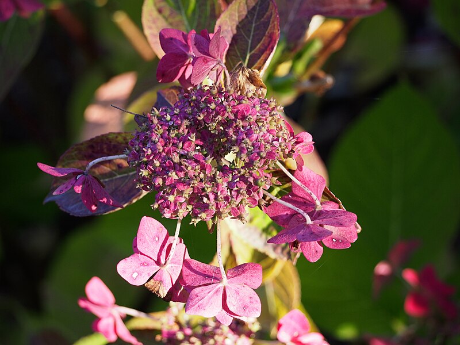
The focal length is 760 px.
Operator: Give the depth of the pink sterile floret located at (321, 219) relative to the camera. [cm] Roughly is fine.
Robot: 24 centimeters
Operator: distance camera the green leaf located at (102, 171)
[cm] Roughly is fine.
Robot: 28 centimeters
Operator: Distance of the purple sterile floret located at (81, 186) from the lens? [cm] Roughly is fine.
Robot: 25 centimeters
